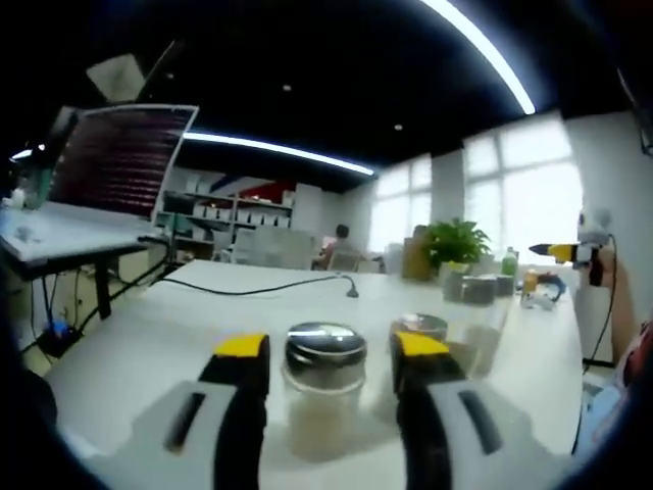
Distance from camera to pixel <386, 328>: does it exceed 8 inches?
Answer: yes
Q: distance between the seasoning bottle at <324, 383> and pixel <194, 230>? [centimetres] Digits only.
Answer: 545.1
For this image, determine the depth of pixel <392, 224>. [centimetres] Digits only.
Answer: 404.1
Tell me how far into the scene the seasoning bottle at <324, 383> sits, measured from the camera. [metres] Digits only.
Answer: 0.082
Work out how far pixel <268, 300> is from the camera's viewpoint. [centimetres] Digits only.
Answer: 46.0
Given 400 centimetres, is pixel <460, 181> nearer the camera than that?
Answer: yes
